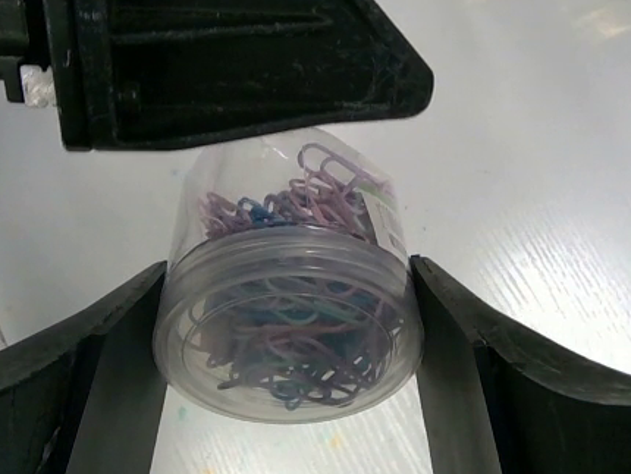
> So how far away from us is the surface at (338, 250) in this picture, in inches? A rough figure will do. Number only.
5
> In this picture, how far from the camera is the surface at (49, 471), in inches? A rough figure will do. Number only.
3
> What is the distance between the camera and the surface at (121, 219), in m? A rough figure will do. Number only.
0.34
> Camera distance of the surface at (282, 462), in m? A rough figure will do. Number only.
0.32
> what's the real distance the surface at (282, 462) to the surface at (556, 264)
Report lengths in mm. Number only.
182
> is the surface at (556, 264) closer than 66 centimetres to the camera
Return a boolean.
True
